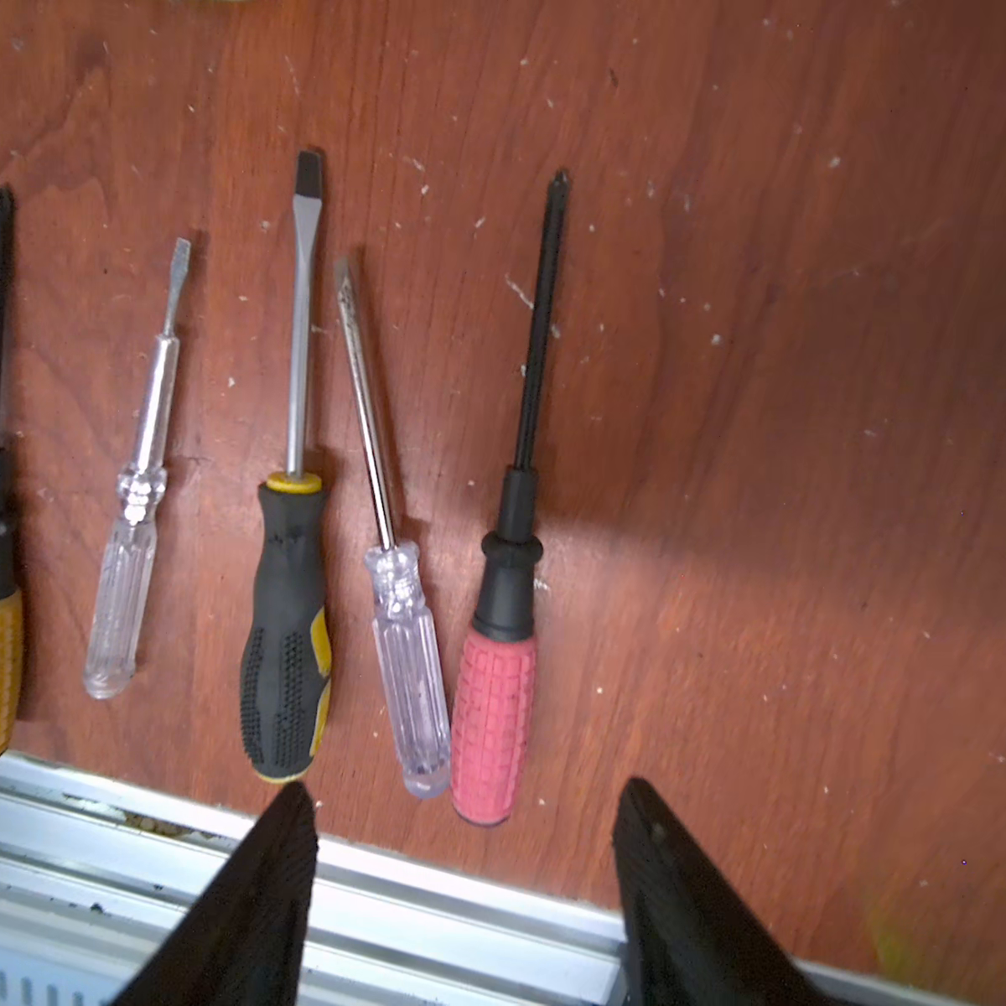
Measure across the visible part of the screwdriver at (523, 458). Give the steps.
Real size ≈ 16.2 cm
Edges: (478, 824), (560, 171)
Size in the image = sqrt((560 - 478)^2 + (824 - 171)^2) = 658 px
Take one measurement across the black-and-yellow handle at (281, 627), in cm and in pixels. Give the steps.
Real size ≈ 2.0 cm
Edges: (252, 626), (327, 629)
Size in the image = sqrt((327 - 252)^2 + (629 - 626)^2) = 75 px
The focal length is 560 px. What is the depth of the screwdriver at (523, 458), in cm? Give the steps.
Depth = focal length * real size / size in the image = 560 * 16.2 / 658 = 13.8 cm
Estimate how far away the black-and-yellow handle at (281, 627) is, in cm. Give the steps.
Depth = focal length * real size / size in the image = 560 * 2.0 / 75 = 14.9 cm
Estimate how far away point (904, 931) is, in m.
0.185
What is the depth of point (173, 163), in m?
0.139
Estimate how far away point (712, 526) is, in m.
0.153
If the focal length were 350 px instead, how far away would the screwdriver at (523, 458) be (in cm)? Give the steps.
Depth = focal length * real size / size in the image = 350 * 16.2 / 658 = 8.6 cm
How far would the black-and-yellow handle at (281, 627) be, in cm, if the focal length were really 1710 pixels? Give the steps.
Depth = focal length * real size / size in the image = 1710 * 2.0 / 75 = 45.6 cm
